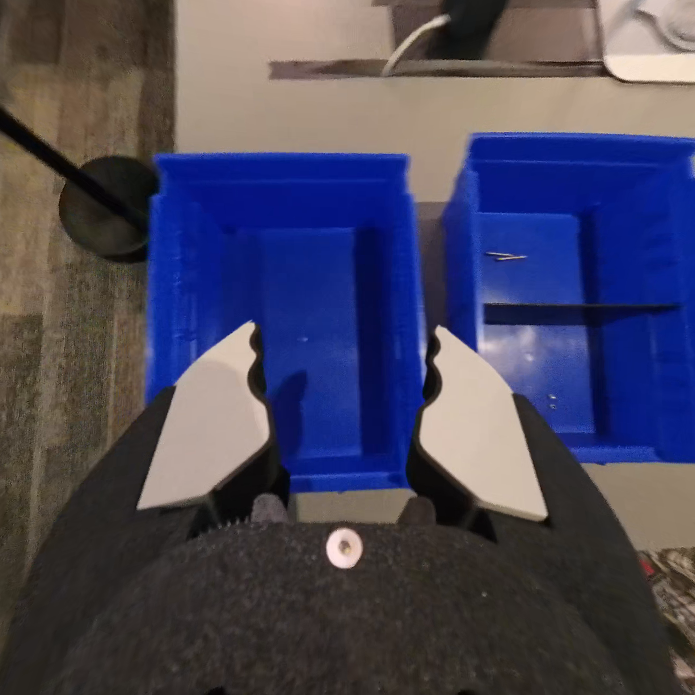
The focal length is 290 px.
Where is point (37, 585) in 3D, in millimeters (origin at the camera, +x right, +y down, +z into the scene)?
(-51, 39, 47)

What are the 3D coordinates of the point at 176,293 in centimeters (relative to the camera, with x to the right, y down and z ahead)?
(-14.8, -4.7, 25.2)

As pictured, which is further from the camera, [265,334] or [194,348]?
[265,334]

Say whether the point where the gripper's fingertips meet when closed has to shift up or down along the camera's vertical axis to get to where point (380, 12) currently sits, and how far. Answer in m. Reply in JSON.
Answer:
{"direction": "up", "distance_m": 0.421}

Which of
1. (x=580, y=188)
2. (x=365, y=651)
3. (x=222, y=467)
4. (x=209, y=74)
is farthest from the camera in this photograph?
(x=209, y=74)

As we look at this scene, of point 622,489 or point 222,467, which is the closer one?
point 222,467

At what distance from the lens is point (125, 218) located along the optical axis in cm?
101.0

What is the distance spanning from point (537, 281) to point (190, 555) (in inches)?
16.01

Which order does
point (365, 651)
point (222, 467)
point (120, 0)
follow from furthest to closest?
point (120, 0) > point (222, 467) > point (365, 651)

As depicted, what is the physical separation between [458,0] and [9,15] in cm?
195.2

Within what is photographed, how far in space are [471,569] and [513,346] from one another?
34.1cm

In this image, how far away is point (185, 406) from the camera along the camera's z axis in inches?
3.18

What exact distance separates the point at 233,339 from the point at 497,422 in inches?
3.63

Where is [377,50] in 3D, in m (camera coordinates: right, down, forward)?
(0.038, -0.377, 0.370)

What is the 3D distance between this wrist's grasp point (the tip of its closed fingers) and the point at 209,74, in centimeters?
42.4

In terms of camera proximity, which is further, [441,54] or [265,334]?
[441,54]

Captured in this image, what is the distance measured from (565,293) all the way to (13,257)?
66.01 inches

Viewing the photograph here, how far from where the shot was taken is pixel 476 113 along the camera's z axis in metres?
0.366

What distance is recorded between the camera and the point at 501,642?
0.040 m

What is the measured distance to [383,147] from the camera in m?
0.357

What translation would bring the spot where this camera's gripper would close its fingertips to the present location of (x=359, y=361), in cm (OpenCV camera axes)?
(1.4, 2.6, 18.5)

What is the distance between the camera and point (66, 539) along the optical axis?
0.173 ft

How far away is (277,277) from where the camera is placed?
335 millimetres

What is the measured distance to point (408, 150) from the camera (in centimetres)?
35.9

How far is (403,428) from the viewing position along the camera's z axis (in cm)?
27.1

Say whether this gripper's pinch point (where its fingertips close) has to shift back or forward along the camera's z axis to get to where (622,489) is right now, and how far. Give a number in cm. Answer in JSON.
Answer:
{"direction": "forward", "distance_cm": 18.6}

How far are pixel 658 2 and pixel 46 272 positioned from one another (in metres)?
1.673
